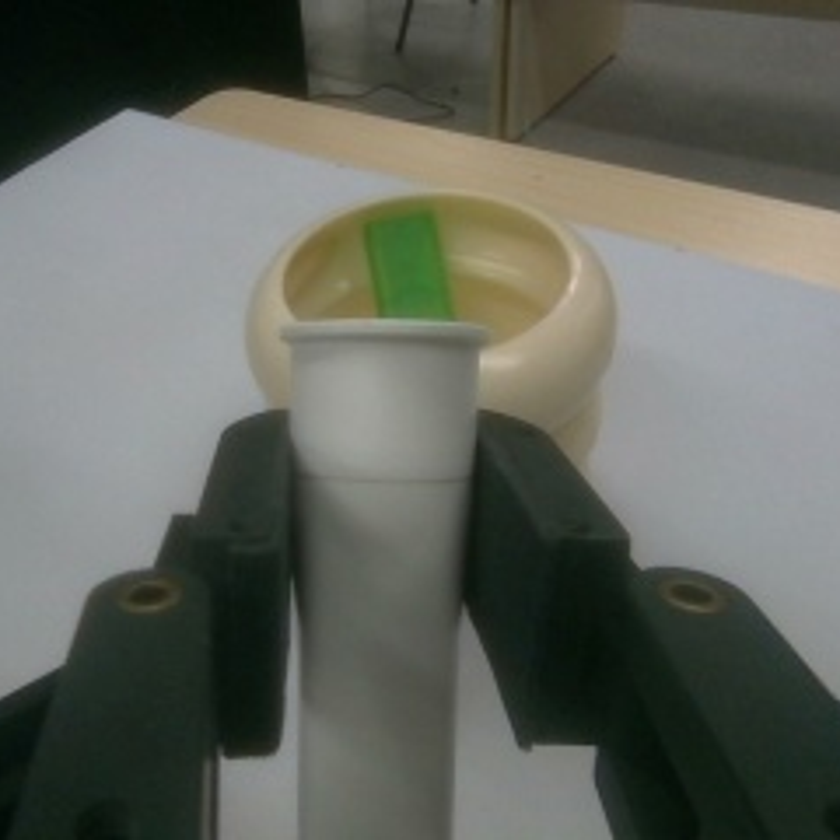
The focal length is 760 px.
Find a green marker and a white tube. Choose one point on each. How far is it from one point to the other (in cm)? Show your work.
Green marker: pixel (400, 236), depth ≈ 23.5 cm
White tube: pixel (379, 372), depth ≈ 7.4 cm
Difference across the image ≈ 5.6 cm
Depth difference = 23.5 − 7.4 = 16.1 cm
Distance = √(difference across the image² + depth difference²) = √(5.6² + 16.1²) = 17.0 cm
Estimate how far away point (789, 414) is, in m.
0.282
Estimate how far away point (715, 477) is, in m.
0.268
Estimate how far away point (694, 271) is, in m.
0.346
